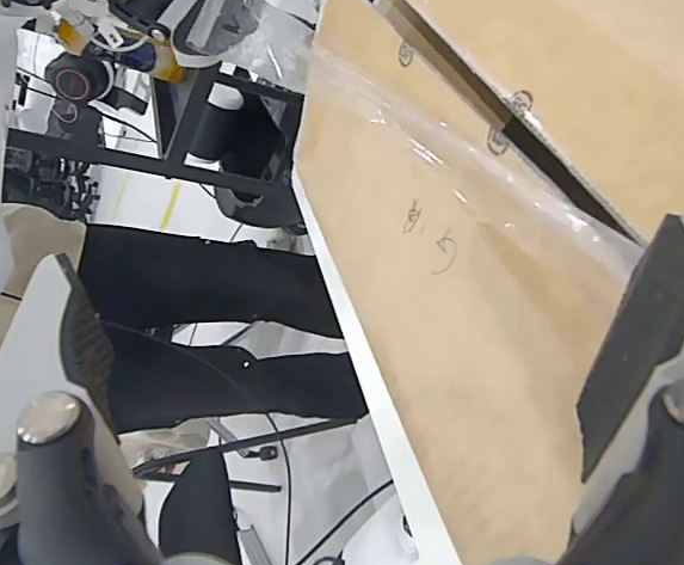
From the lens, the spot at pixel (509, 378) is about 17.5 cm away.
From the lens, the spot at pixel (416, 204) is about 22.1 cm away.
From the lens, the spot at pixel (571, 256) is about 14.6 cm away.
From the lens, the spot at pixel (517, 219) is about 16.9 cm away.
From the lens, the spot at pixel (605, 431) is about 8.3 cm away.
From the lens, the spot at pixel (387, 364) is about 23.7 cm away.
